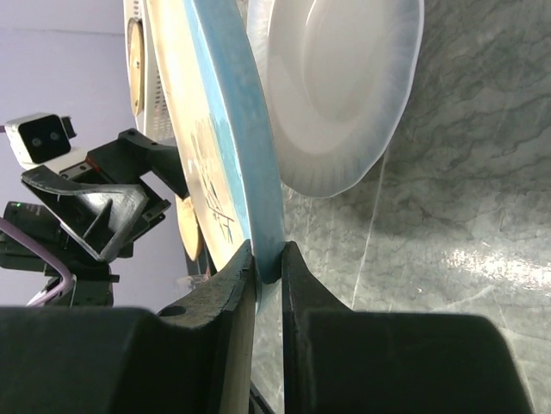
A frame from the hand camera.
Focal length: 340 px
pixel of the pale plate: (x=344, y=86)
